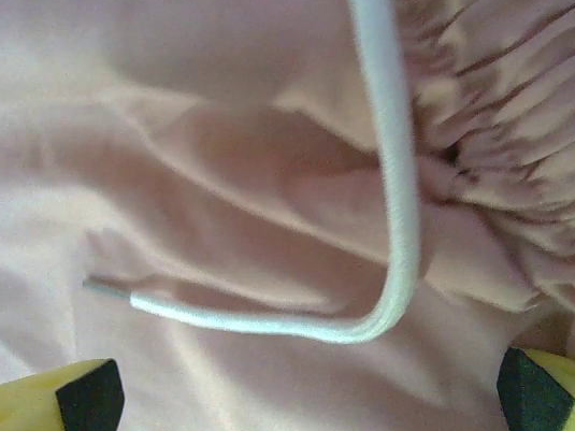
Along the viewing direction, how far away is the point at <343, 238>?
9.7 centimetres
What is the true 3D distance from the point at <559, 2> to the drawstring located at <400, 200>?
4.6 centimetres
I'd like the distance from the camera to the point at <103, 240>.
14.8 centimetres
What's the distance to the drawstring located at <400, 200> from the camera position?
8.3 centimetres
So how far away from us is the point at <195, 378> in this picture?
14.1 centimetres
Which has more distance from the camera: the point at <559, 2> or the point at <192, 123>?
the point at <192, 123>
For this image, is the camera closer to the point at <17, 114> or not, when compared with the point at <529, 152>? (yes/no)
no
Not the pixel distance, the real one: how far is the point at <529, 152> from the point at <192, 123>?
8.1 centimetres
